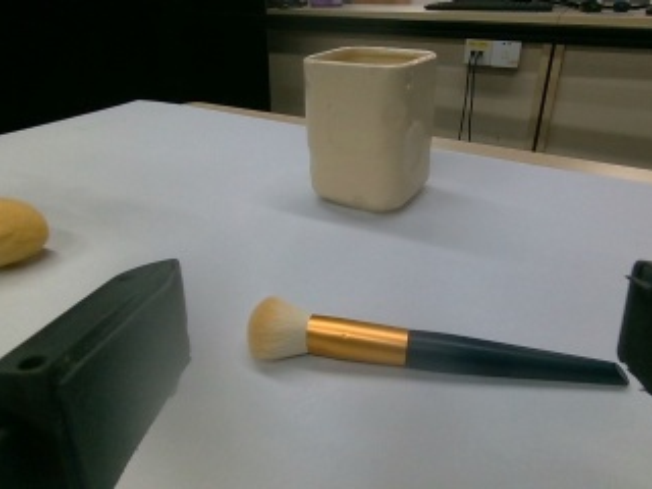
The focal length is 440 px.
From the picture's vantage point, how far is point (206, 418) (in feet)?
0.615

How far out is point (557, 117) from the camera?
137.0cm

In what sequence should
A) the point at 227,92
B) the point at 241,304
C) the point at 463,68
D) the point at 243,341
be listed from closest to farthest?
the point at 243,341 < the point at 241,304 < the point at 463,68 < the point at 227,92

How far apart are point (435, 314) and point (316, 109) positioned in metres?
0.172

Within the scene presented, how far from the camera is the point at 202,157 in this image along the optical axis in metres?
0.467

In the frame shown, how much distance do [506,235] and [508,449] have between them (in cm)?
17.1

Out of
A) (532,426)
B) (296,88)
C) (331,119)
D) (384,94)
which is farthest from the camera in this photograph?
(296,88)

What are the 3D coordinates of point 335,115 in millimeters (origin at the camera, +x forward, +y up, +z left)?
(311, 91, -7)

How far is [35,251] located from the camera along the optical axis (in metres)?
0.307

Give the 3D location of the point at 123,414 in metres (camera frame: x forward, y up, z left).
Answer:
(0.069, -0.025, 0.030)

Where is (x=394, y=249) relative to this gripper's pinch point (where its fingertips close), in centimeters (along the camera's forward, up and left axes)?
(18.2, 0.3, -2.8)

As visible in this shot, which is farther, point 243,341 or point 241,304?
point 241,304

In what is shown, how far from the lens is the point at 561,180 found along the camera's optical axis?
37.8 centimetres

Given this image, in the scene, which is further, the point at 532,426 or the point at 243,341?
the point at 243,341

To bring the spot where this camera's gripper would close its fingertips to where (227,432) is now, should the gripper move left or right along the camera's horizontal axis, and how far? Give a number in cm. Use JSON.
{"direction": "left", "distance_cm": 5.7}

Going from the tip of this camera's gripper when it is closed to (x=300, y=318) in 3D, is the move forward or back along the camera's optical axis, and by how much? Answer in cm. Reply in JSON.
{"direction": "forward", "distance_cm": 9.5}

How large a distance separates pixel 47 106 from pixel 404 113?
1.333 meters

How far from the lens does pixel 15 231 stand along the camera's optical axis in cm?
29.5

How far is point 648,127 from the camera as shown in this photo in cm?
123.5

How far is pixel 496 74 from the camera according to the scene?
4.573ft

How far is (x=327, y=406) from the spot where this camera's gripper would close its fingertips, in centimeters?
10.0

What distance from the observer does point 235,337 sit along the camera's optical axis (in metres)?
0.229

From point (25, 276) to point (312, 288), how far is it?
0.592 ft

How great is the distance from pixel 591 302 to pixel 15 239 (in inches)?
13.77

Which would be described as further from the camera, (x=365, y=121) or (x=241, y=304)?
(x=365, y=121)

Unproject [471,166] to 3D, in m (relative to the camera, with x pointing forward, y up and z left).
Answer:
(0.416, 0.076, -0.141)

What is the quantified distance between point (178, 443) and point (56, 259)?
0.610ft
